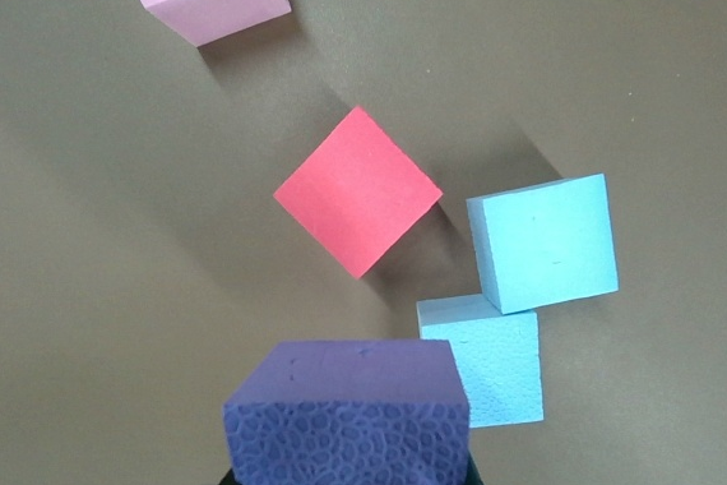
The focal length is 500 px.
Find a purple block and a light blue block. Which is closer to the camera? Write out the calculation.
Purple block: at (347, 430), depth ≈ 12.3 cm
Light blue block: at (542, 236), depth ≈ 24.7 cm
Comparison: 12.3 < 24.7
Answer: purple block
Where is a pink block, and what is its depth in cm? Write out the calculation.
Location: (357, 192)
Opposite edges: (314, 236), (399, 150)
Size in pixels = √((399 − 314)² + (236 − 150)²) = 121 px
Real size ≈ 6.0 cm
Depth = focal length × real size / size in pixels = 500 × 6.0 / 121 = 24.8 cm
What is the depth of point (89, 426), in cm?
33.3
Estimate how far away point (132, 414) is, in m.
0.331
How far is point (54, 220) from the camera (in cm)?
30.9
